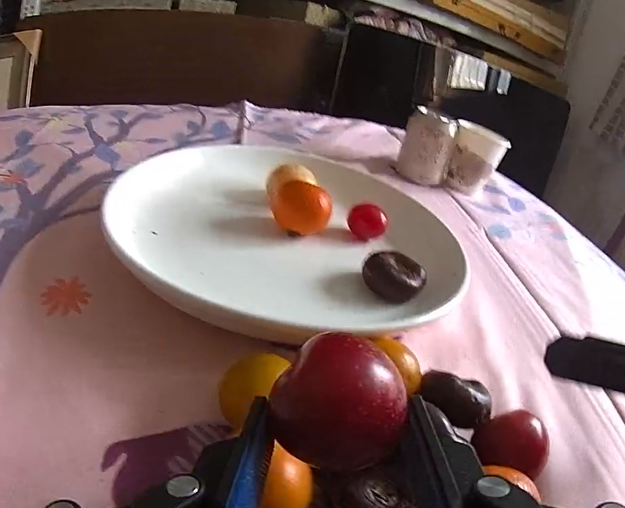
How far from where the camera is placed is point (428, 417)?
9.8 cm

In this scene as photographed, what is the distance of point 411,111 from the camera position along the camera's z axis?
3.969ft

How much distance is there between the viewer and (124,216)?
25.4cm

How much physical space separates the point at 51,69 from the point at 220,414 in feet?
3.753

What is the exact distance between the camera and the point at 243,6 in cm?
112.1

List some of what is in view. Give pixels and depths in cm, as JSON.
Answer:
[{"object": "white plate", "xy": [180, 252], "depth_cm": 26.2}, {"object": "dark brown fruit", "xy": [394, 276], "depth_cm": 25.5}, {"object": "dark red plum", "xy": [339, 402], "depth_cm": 9.4}, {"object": "small red fruit", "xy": [367, 220], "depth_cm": 31.9}]

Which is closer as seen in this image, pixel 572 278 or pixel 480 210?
pixel 572 278

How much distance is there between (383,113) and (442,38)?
0.464 meters

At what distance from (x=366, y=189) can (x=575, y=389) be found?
0.813 feet

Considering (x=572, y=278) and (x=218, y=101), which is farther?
(x=218, y=101)

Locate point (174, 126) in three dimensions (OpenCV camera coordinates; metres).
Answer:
(-0.172, -0.163, 0.485)

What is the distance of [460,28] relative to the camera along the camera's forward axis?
47.52 inches

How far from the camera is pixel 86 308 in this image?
20.8 centimetres

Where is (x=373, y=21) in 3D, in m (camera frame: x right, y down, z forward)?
(0.184, -0.759, 1.187)

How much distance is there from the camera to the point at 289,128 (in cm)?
56.3

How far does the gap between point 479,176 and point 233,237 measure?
35.0 centimetres

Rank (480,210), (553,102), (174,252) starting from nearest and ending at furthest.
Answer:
(174,252)
(480,210)
(553,102)

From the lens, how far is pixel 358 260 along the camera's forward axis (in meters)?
0.305
